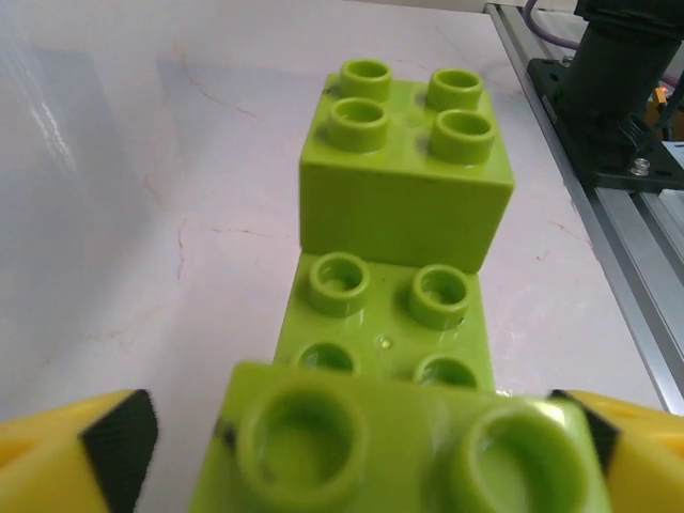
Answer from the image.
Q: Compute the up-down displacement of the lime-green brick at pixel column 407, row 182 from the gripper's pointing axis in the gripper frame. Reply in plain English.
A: In the wrist view, the vertical jog that puts the tool tip in line with the lime-green brick at pixel column 407, row 182 is 5.4 centimeters up.
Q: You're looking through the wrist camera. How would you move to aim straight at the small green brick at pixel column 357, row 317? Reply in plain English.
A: The lateral and vertical move bringing the gripper in line with the small green brick at pixel column 357, row 317 is 0.1 centimeters to the right and 3.3 centimeters up.
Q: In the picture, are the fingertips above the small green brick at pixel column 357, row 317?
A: No.
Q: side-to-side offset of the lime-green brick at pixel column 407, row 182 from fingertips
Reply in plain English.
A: Measured left/right from the fingertips, the lime-green brick at pixel column 407, row 182 sits 0.9 centimeters to the right.
